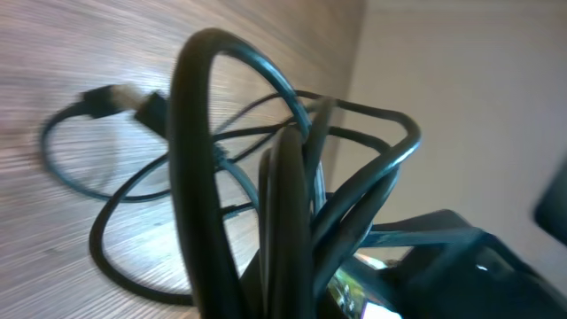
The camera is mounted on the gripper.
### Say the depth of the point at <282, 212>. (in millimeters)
Somewhere near 65 mm.

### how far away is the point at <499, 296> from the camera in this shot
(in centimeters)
That's 13.1 cm.

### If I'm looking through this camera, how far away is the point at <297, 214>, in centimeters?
The point at <297, 214> sits about 6.4 cm away.

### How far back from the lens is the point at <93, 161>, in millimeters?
The camera is 215 mm from the point at <93, 161>.

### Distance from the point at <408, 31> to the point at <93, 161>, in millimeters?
Just about 827 mm.

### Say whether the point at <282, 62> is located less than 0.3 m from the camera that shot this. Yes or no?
No

